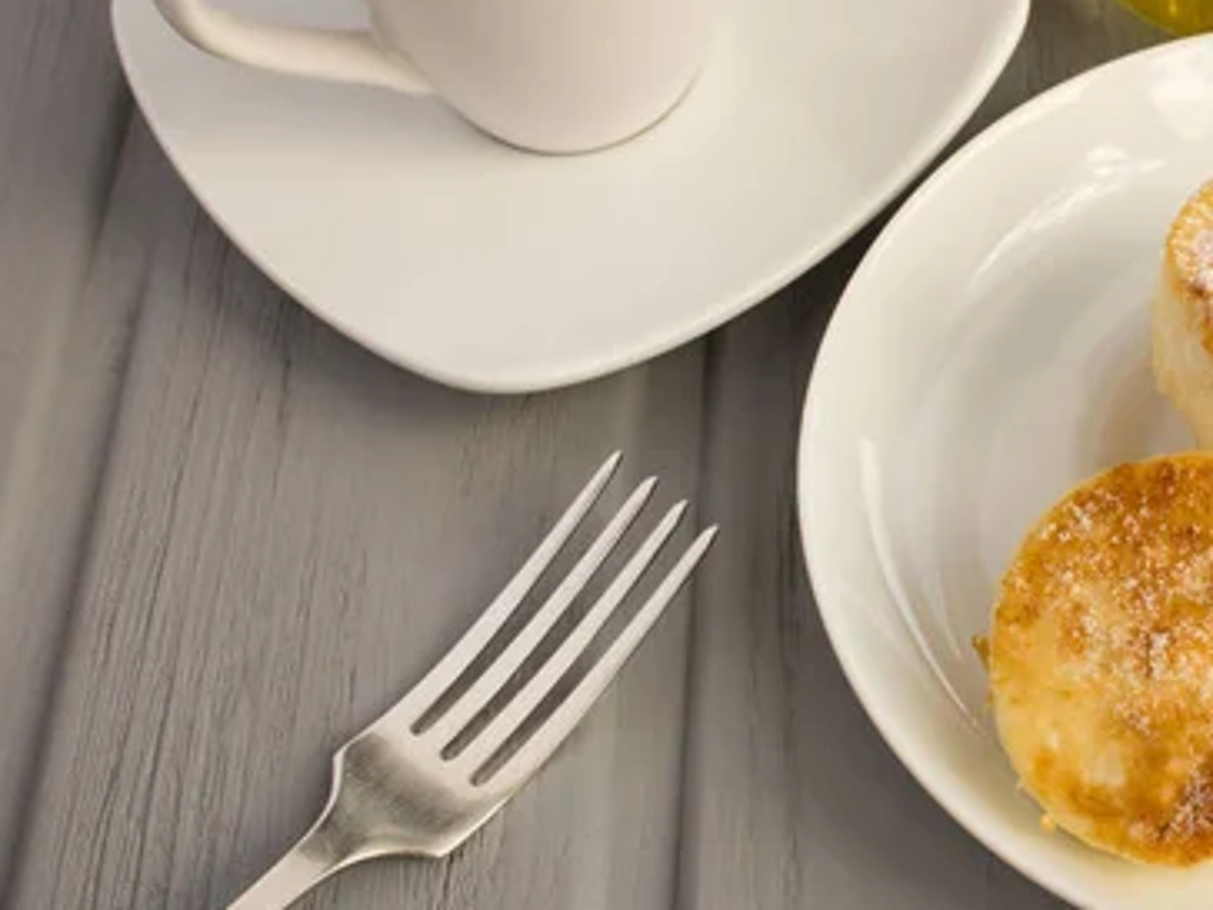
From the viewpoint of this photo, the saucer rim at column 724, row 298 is 550 mm away.
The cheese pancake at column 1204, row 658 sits 478 mm from the camera.
